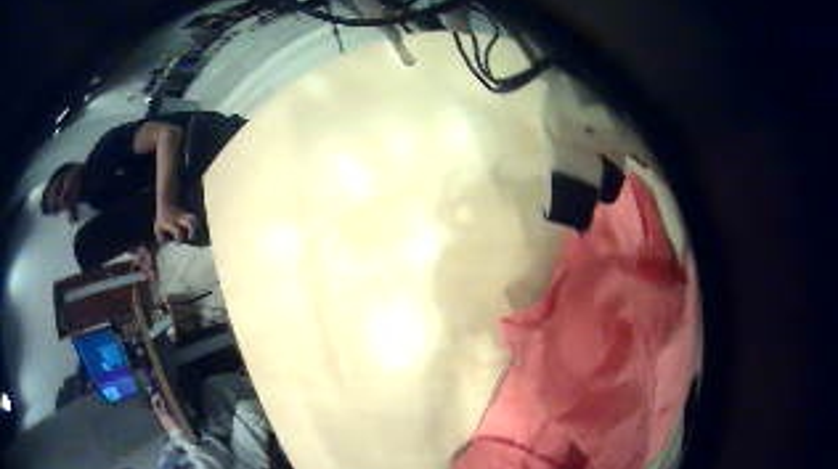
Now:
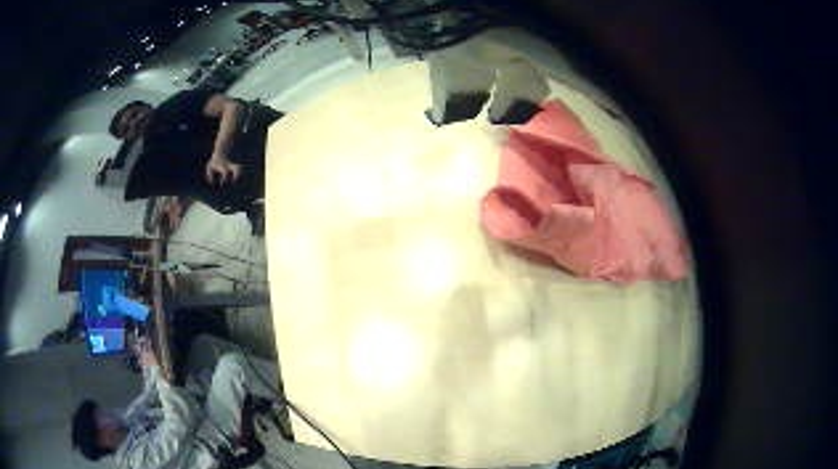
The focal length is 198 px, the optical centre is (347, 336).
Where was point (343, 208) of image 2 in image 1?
[339, 381]
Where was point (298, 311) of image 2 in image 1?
[309, 457]
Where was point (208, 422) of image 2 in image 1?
[238, 464]
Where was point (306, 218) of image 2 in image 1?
[290, 373]
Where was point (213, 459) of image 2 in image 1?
out of view
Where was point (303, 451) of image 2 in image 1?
hidden
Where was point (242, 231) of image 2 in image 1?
hidden
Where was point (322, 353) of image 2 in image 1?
out of view
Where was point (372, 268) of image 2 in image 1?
[385, 458]
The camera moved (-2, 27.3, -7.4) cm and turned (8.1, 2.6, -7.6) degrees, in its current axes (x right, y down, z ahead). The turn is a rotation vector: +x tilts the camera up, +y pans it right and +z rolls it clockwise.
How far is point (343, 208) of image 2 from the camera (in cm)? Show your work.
Match in image 1: (339, 381)
Lens distortion: too large to triangulate
Depth by eye ≈ 27.2 cm
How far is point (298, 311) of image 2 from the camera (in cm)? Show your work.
Match in image 1: (309, 457)
Lens distortion: too large to triangulate
Depth by eye ≈ 33.4 cm
